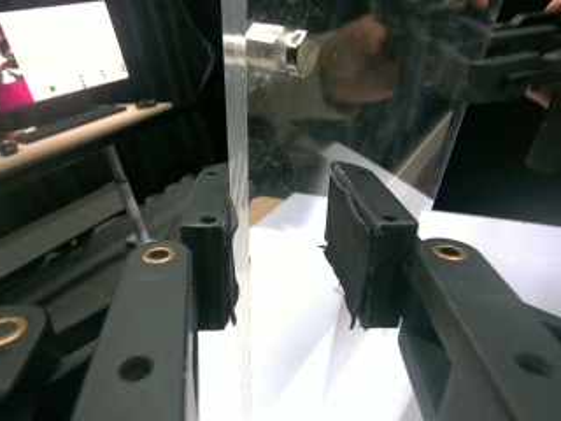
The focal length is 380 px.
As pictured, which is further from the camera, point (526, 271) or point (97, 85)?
point (97, 85)

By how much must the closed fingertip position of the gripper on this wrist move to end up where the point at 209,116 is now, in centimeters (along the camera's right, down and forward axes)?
(-40.3, -52.6, 202.7)

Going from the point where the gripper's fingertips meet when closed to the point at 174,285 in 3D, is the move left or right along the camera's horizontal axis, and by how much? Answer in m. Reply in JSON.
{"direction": "left", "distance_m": 0.018}

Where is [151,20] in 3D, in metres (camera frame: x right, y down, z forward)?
(-0.780, -1.151, 2.250)

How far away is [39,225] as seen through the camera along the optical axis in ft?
5.371

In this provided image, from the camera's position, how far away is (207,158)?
303.2 cm

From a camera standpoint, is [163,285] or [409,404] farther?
[409,404]

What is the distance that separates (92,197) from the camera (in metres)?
1.838

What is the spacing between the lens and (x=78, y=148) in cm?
116.4

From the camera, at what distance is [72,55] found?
1.631m

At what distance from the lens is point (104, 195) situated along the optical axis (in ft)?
6.169

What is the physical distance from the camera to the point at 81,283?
1.848 m

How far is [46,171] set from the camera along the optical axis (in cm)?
108.1

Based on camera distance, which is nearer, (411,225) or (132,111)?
(411,225)

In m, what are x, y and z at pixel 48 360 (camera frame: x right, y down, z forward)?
(-0.038, 0.024, 0.059)

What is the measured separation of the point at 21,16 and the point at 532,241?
182.8cm

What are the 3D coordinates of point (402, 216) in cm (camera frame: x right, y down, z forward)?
(2.7, 0.1, 8.5)

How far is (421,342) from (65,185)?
217.7 cm

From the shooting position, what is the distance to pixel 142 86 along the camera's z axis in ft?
7.471

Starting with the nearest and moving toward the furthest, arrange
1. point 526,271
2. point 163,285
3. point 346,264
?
point 163,285
point 346,264
point 526,271

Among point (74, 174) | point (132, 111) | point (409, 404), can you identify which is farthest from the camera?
point (74, 174)

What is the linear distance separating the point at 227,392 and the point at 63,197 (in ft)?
6.286

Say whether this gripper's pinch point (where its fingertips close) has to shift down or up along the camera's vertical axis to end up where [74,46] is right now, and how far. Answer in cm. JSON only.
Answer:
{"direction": "up", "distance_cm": 72.3}

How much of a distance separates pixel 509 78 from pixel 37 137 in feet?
5.319

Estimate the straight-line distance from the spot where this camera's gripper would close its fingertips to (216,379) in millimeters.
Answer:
331

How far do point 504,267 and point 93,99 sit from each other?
194.4 cm

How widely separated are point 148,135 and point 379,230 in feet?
8.595
